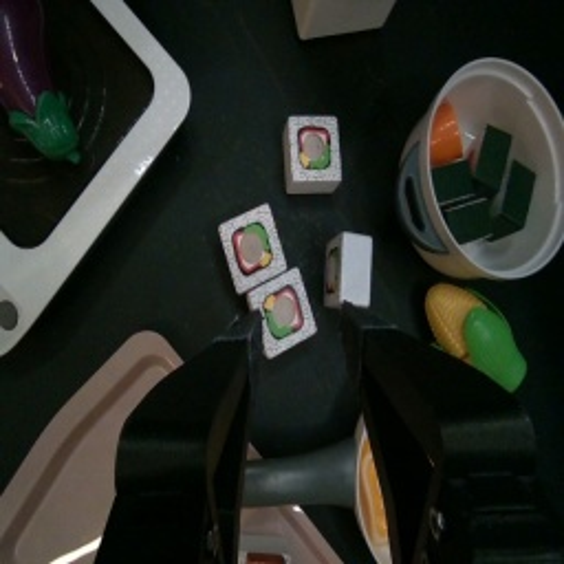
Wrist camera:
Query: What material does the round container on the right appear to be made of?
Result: The container appears to be made of plastic.
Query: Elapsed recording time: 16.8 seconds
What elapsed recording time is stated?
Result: The stated elapsed recording time is 16.8 seconds.
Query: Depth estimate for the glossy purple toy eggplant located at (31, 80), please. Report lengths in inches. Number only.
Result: 7.1
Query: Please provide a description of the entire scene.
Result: Several small blocks printed to resemble sushi rolls lie on a dark surface beneath the two black fingers of a gripper. To the right are a white container holding dark green blocks and an orange item, and a toy ear of corn. A purple toy eggplant rests on a white-rimmed object at the upper left, and a pinkish tray-like object is at the lower left.
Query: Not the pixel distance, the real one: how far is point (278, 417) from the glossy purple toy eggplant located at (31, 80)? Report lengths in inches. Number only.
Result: 8.4
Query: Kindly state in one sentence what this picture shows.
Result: The picture shows a black gripper positioned above a dark surface with toy food items and small printed blocks.
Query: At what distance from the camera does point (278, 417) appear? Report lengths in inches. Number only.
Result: 9.9
